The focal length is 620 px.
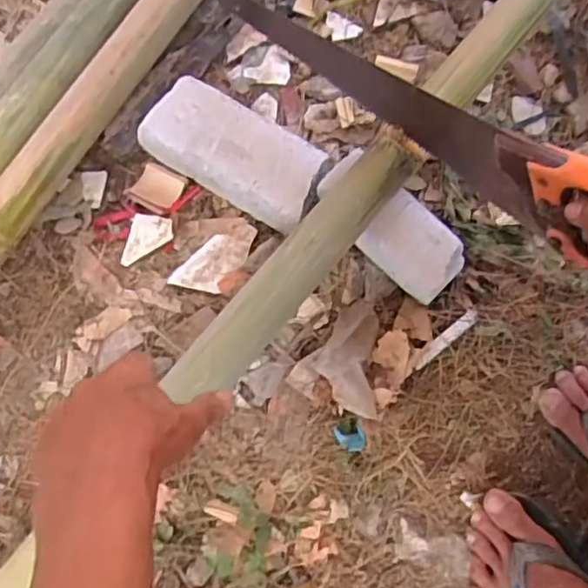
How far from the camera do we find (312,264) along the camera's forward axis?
62.4cm

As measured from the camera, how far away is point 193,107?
73.9cm

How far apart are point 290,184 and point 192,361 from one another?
0.23 meters

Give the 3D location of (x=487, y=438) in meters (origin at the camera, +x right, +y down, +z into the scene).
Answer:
(0.218, 0.161, 0.695)

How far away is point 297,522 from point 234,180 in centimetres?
38.7

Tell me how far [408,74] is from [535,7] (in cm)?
20.5

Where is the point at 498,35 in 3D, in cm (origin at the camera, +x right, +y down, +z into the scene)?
(21.9, -27.7, 62.6)

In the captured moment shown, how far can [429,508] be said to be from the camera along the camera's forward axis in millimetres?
689

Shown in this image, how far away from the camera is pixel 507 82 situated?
0.78 meters

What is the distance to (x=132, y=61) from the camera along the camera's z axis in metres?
0.73

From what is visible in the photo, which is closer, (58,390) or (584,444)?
(584,444)

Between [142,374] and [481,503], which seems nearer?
[142,374]

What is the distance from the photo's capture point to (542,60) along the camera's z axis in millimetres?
789

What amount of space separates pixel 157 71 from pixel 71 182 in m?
0.18

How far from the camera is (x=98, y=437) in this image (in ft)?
1.20

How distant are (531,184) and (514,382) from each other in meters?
0.26

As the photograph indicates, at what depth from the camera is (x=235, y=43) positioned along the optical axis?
0.82m

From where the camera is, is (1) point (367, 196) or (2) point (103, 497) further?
(1) point (367, 196)

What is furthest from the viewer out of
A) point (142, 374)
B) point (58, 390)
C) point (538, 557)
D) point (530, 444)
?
point (58, 390)

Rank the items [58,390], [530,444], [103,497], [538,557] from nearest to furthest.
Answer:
1. [103,497]
2. [538,557]
3. [530,444]
4. [58,390]

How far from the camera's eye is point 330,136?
79.9 cm

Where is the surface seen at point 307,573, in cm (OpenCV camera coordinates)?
(1.8, 30.0, 70.9)

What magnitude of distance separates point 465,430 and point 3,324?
1.824 ft
